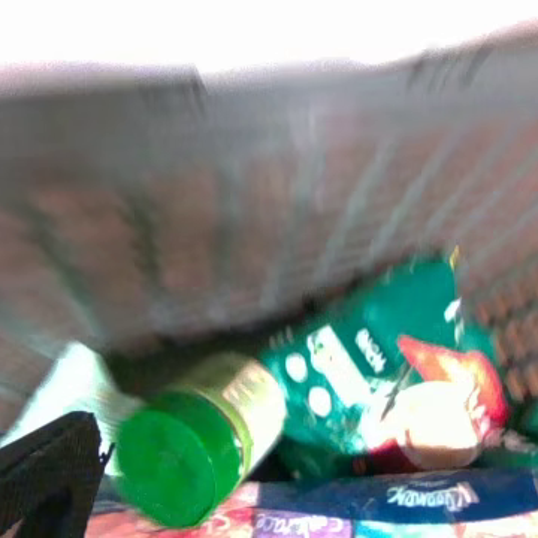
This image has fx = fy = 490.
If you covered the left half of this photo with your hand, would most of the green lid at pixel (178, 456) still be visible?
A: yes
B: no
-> B: no
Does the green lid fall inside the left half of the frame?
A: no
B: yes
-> B: yes
